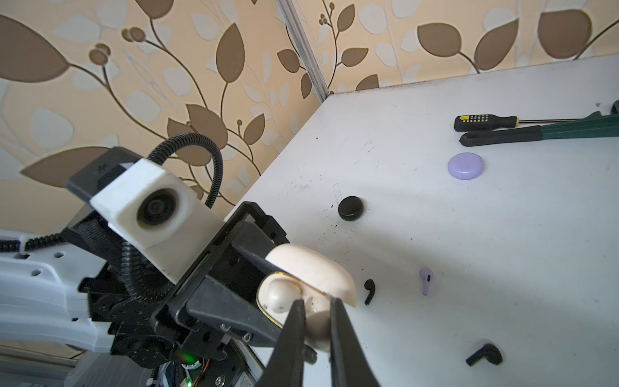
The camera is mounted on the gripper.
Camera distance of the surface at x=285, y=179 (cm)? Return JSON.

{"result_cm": 60.4}

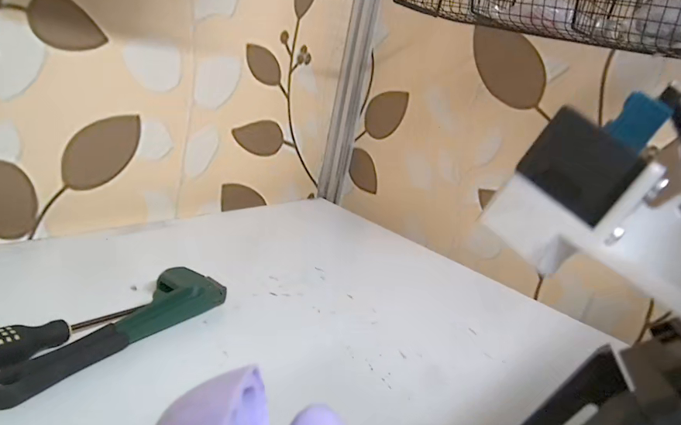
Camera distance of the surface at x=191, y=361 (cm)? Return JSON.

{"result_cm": 42.1}

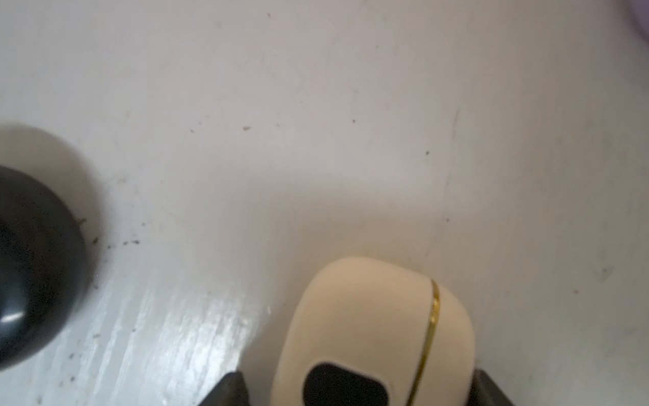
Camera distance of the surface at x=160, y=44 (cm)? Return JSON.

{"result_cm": 9.5}

